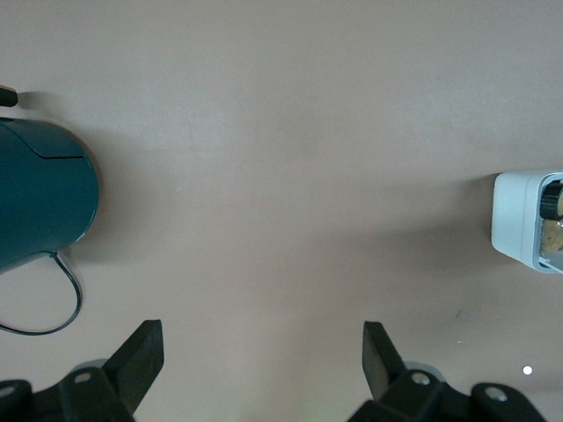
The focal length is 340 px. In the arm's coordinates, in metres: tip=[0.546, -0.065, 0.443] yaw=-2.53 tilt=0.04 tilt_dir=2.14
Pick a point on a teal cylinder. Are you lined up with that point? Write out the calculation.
Teal cylinder: at (40, 194)
Where the gripper would land: (279, 217)
Offset right in the image ≈ -0.312 m
Offset up in the image ≈ 0.058 m
Image right, in the arm's axes = (cos(yaw), sin(yaw)) = (cos(-2.53), sin(-2.53)) = (-0.819, -0.574)
Image up, in the arm's axes = (-sin(yaw), cos(yaw)) = (0.574, -0.819)
Move = offset right × image right + offset up × image up = -0.312 × (-0.819, -0.574) + 0.058 × (0.574, -0.819) = (0.289, 0.132) m
New position = tip + move = (0.546, -0.065) + (0.289, 0.132) = (0.835, 0.067) m
Distance to move = √(0.289² + 0.132²) = 0.318 m
Lined up (within 0.02 m)? 0.318 ≥ 0.02, so no
